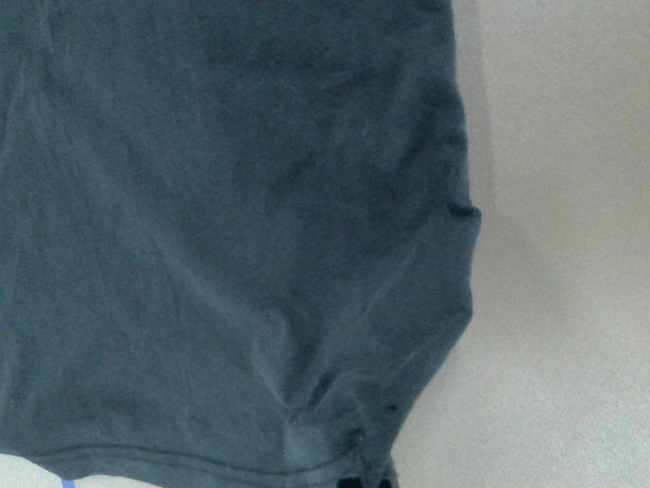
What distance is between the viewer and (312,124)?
0.719 feet

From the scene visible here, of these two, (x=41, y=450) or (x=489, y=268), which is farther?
(x=41, y=450)

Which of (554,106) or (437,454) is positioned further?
(437,454)

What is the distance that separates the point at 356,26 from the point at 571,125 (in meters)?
0.10

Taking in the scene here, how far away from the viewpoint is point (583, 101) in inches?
7.49

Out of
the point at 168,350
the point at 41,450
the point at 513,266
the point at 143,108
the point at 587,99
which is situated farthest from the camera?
the point at 41,450

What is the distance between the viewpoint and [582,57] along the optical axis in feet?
0.61

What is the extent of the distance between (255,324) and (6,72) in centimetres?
18.3

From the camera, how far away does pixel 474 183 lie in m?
0.21

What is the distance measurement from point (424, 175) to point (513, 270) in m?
0.06

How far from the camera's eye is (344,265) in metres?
0.22

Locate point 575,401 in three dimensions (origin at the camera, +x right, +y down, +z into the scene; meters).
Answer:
(0.110, 0.069, 0.216)

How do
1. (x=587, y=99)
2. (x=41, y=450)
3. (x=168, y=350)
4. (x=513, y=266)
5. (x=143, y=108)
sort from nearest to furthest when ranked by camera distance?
(x=587, y=99), (x=513, y=266), (x=143, y=108), (x=168, y=350), (x=41, y=450)

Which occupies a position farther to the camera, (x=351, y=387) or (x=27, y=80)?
(x=27, y=80)

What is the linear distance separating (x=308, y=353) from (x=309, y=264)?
0.04 meters

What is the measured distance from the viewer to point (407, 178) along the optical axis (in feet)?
0.69

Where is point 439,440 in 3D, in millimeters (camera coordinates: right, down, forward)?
(55, 95, 237)

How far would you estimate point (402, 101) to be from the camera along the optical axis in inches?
8.12

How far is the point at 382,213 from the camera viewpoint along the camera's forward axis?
0.711ft

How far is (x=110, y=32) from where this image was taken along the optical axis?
23.2 centimetres

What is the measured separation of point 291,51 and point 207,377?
0.17 metres

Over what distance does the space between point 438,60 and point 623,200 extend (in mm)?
92

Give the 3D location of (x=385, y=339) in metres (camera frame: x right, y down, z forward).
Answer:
(0.027, 0.043, 0.219)
